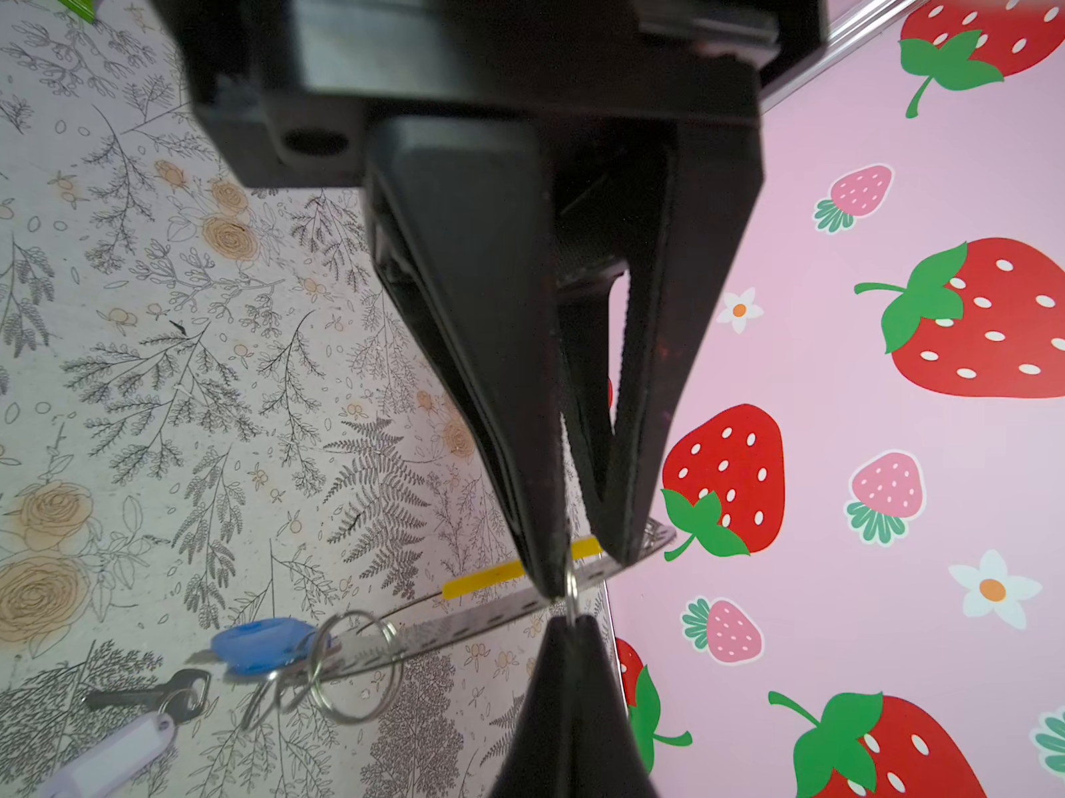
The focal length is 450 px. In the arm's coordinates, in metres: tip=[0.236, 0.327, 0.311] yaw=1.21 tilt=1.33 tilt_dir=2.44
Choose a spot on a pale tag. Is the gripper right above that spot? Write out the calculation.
Pale tag: pixel (134, 743)
Going straight down, the gripper lands at: (93, 733)
Error right in the image ≈ 0.019 m
Error up in the image ≈ -0.004 m
Image right, in the arm's axes = (cos(yaw), sin(yaw)) = (cos(1.21), sin(1.21)) = (0.353, 0.936)
Image up, in the arm's axes = (-sin(yaw), cos(yaw)) = (-0.936, 0.353)
Move = error right × image right + error up × image up = 0.019 × (0.353, 0.936) + (-0.004) × (-0.936, 0.353) = (0.010, 0.016) m
Goal = tip + move = (0.236, 0.327) + (0.010, 0.016) = (0.246, 0.343) m
Distance to move = √(0.010² + 0.016²) = 0.019 m
Lined up (within 0.02 m)? 0.019 < 0.02, so yes
